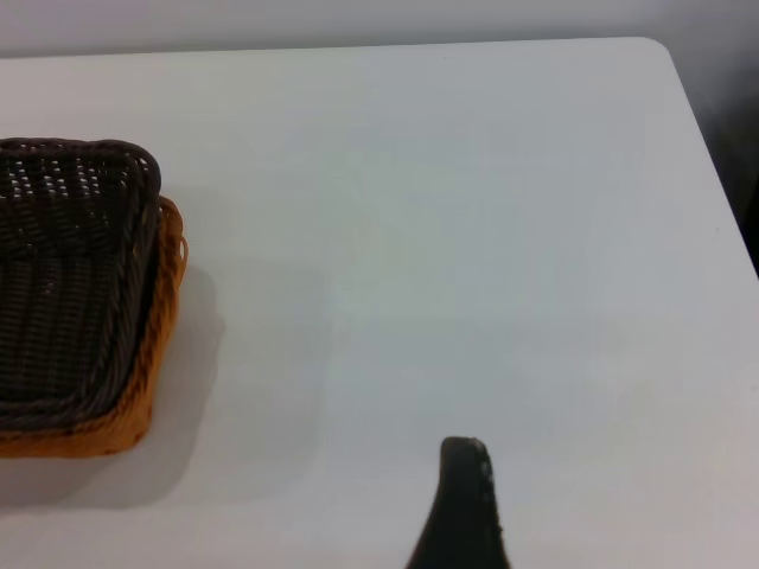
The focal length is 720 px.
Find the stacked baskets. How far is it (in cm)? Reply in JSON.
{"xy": [83, 308], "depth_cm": 55.4}
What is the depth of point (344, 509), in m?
0.478
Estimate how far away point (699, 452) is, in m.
0.495
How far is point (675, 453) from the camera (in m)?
0.495
